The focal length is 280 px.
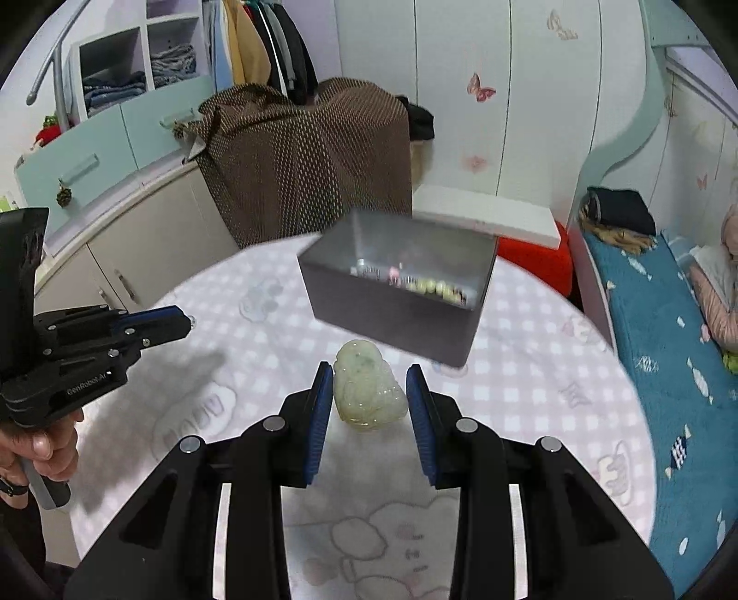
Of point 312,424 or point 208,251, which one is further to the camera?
point 208,251

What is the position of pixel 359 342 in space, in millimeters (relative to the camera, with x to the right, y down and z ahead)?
(-5, 21, 142)

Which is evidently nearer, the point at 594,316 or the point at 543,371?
the point at 543,371

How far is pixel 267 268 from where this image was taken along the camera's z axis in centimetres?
32.9

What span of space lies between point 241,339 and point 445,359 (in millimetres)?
186

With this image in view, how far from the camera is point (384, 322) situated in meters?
0.216

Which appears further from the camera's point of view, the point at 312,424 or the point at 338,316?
the point at 338,316

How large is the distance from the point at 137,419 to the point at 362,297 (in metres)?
0.243

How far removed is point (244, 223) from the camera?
86.6 cm

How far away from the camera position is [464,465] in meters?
0.062

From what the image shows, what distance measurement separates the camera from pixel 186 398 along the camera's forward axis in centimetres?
20.4

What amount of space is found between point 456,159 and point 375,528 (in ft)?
4.399

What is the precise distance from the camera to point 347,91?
0.663 m

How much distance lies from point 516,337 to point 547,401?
66 millimetres

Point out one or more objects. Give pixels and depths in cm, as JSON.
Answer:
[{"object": "pale green jade pendant", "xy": [367, 392], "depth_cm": 11.8}, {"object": "open grey box", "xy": [401, 318], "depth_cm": 20.3}]

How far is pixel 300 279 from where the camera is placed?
0.308m

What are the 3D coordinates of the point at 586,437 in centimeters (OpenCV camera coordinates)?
(16.4, 10.3, 14.9)

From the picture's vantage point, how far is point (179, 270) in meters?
0.750
